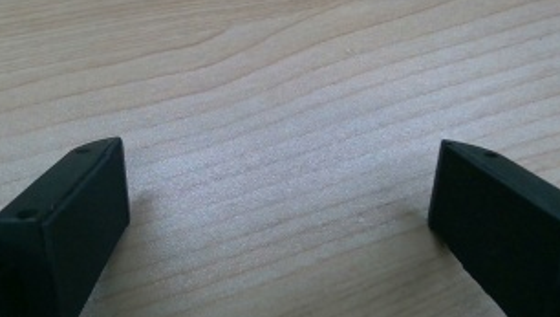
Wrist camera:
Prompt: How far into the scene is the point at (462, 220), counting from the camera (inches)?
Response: About 3.4 inches.

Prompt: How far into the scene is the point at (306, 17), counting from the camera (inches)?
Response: About 5.4 inches.

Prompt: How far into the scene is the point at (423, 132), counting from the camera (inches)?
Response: About 4.7 inches.

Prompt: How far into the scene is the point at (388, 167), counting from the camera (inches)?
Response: About 4.5 inches.

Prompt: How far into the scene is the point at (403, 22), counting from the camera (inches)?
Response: About 5.5 inches.

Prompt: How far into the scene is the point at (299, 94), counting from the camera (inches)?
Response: About 4.8 inches.

